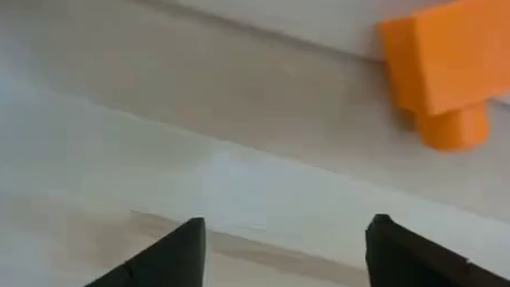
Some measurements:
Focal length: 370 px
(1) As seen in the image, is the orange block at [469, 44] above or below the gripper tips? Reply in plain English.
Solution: In the image, the orange block at [469, 44] is above the gripper tips.
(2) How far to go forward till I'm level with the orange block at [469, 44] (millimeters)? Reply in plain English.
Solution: Looking down the gripper's axis, the fingertips are behind the orange block at [469, 44] by 40mm.
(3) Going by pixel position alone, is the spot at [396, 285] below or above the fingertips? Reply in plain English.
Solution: The spot at [396, 285] appears below the fingertips in the image.
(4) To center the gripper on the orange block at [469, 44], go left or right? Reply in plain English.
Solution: The orange block at [469, 44] lies to the gripper's right.
